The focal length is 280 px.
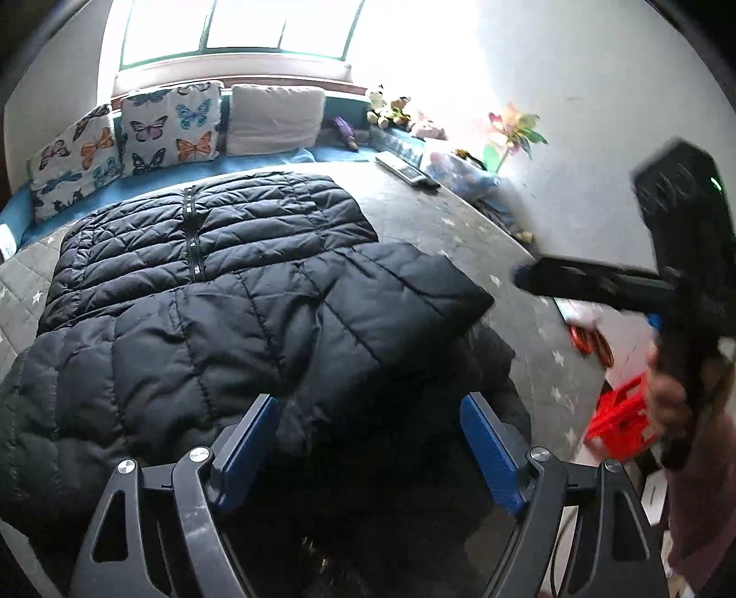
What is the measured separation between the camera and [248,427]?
0.291ft

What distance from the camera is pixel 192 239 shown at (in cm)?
29.3

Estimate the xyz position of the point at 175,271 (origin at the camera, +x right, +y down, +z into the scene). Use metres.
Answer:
(-0.213, -0.047, 0.258)

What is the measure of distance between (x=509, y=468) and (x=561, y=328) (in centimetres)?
51.0

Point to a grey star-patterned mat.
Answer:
[465,235]

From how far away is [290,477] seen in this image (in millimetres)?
166

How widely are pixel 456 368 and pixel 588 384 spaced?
0.368 metres

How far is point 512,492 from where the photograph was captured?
0.205 feet

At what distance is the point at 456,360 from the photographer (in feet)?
0.731

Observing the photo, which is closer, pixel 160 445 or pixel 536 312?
pixel 160 445

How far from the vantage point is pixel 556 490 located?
0.052 metres

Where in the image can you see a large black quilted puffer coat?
(207,285)

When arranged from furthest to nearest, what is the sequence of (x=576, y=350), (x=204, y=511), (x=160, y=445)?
(x=576, y=350)
(x=160, y=445)
(x=204, y=511)

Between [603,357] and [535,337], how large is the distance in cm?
22.0

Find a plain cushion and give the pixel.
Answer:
[276, 120]

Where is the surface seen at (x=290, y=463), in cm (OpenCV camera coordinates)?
(-5.1, 9.8, 16.3)

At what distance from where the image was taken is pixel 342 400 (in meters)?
0.178

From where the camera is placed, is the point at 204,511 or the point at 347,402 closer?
the point at 204,511

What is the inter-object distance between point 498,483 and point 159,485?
4.09 inches

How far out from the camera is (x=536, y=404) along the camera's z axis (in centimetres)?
32.5
